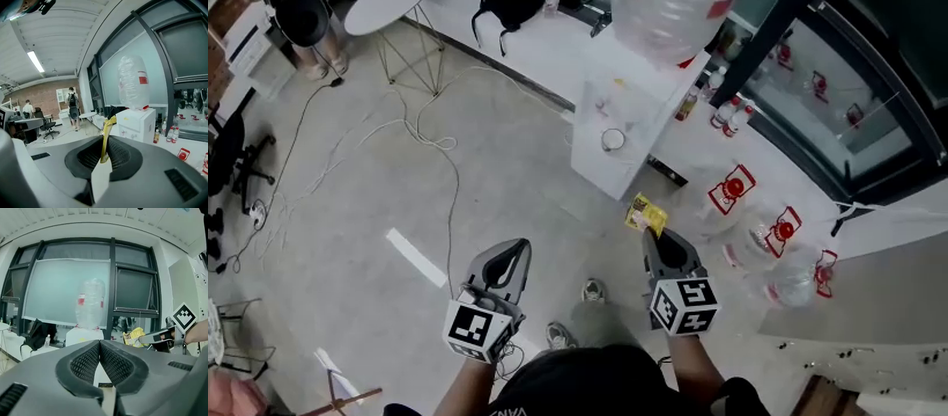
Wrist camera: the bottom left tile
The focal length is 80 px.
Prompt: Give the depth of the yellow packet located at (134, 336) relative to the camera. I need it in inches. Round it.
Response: 12

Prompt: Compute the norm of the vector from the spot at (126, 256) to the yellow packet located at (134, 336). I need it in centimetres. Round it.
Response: 185

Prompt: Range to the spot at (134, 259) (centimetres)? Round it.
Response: 150

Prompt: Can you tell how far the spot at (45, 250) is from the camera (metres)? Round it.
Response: 1.26

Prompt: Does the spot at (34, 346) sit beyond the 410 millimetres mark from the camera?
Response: Yes.

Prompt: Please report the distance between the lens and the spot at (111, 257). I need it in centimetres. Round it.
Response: 129

